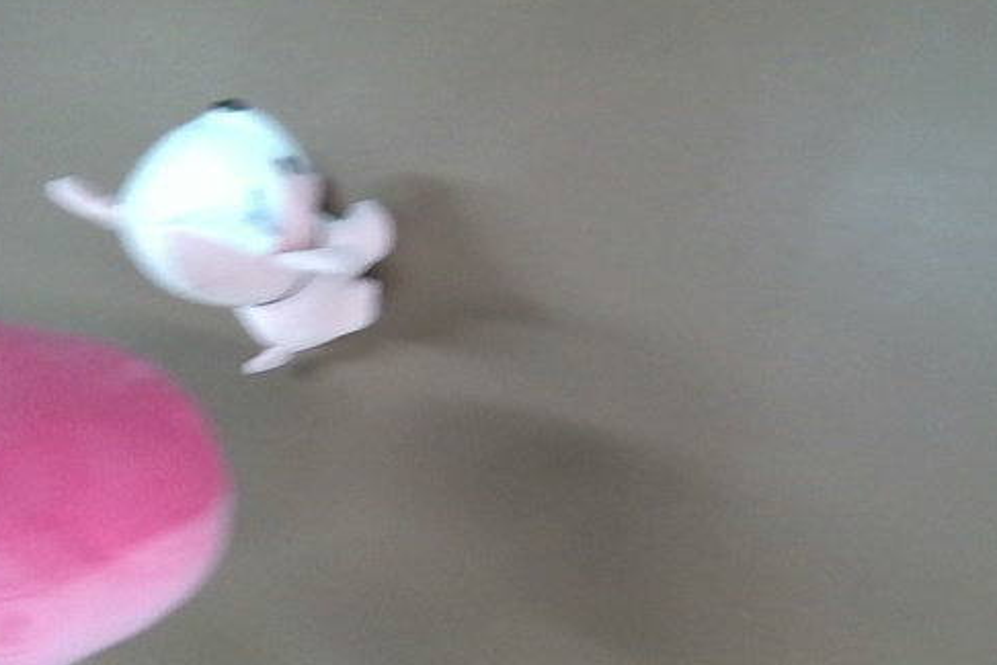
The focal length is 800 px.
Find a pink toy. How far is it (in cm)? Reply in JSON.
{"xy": [72, 495], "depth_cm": 28.1}
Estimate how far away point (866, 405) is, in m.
0.52
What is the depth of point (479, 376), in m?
0.58
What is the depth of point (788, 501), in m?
0.55
